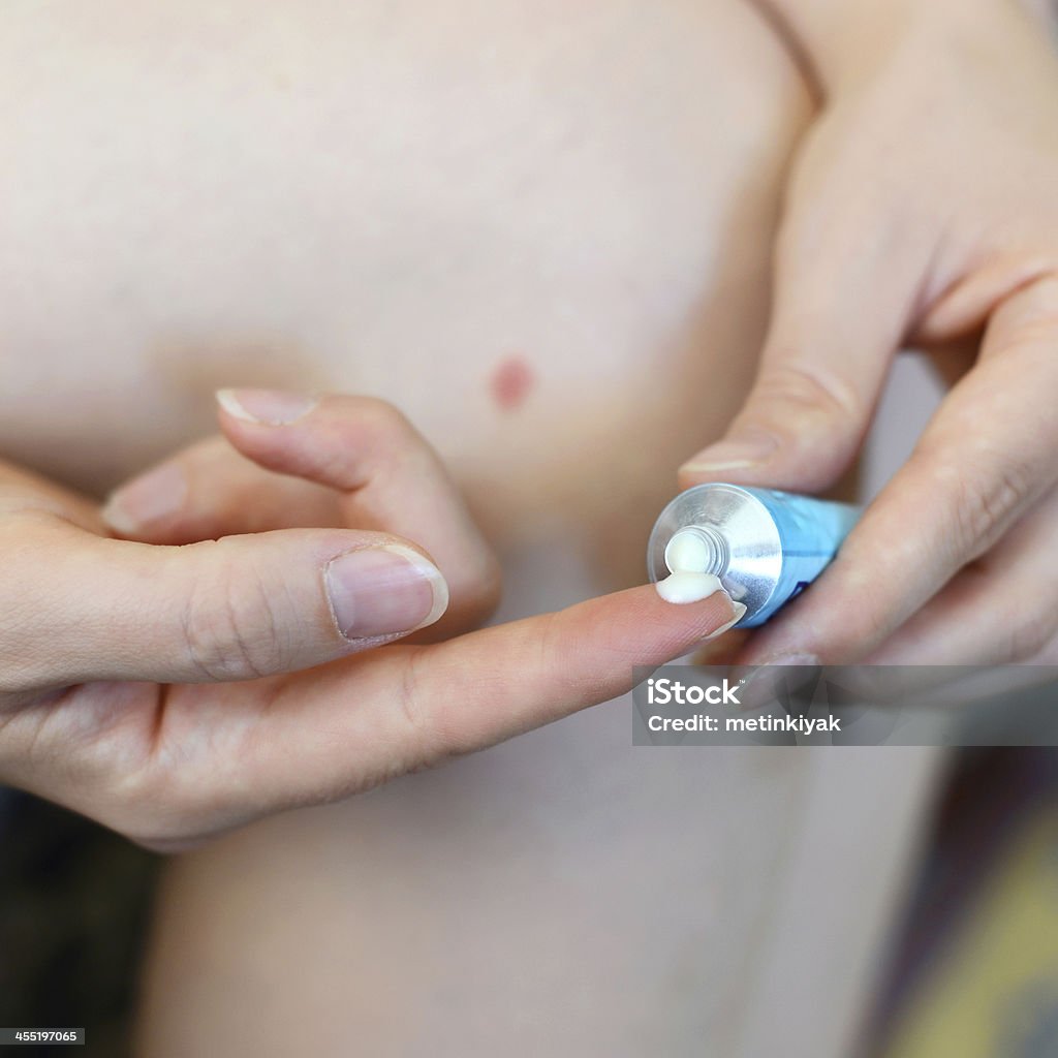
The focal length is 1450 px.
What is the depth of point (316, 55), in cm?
23.9
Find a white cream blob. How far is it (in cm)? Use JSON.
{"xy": [688, 586], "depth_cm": 18.9}
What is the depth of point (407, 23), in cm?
24.4
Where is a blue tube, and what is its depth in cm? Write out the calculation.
Position in the image: (753, 541)
Edges: (652, 535), (838, 546)
Apparent span = √((838 − 652)² + (546 − 535)²) = 186 px
Real span ≈ 2.6 cm
Distance from the camera = focal length × real span / apparent span = 1450 × 2.6 / 186 = 20.3 cm
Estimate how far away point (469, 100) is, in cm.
24.5
